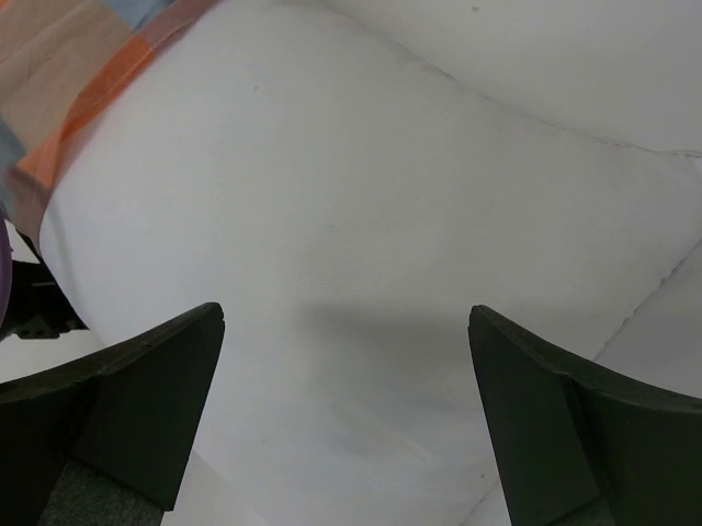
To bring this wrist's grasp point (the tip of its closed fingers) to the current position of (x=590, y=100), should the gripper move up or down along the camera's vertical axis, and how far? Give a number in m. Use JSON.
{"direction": "up", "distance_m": 0.146}

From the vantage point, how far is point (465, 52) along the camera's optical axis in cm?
37.4

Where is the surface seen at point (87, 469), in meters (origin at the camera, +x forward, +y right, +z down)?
(0.077, -0.050, 0.038)

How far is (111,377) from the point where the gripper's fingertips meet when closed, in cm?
7.8

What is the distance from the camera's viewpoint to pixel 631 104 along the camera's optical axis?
32.8cm

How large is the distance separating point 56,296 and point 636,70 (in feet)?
1.654

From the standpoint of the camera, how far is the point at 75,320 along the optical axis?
37.5 cm

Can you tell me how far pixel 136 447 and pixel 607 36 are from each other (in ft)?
1.349

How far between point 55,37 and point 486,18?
323 mm

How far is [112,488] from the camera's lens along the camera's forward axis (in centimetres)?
8.5

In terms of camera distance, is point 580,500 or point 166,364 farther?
point 166,364

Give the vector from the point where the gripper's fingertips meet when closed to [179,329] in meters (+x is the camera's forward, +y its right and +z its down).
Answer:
(-0.033, -0.043, 0.000)

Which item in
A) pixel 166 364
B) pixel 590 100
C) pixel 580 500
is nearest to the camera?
pixel 580 500

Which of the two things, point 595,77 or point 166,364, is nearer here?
point 166,364

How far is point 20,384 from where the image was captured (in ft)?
0.260

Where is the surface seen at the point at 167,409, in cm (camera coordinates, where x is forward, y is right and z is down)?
(10.8, -4.9, 3.8)

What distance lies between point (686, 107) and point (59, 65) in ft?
1.381

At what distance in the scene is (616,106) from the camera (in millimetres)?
331

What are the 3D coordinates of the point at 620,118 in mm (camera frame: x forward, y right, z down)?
(329, 201, -109)

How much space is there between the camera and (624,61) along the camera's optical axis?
333 millimetres

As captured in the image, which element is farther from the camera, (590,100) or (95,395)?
(590,100)

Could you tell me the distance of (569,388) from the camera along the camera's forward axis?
80 mm

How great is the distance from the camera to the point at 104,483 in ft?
0.270

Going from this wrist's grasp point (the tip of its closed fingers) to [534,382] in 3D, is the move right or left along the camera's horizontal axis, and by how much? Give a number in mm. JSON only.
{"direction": "right", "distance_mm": 44}

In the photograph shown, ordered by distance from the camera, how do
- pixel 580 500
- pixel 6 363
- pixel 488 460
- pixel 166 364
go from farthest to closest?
pixel 6 363, pixel 488 460, pixel 166 364, pixel 580 500

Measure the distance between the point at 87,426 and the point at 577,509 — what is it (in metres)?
0.090

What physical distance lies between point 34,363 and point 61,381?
0.522m
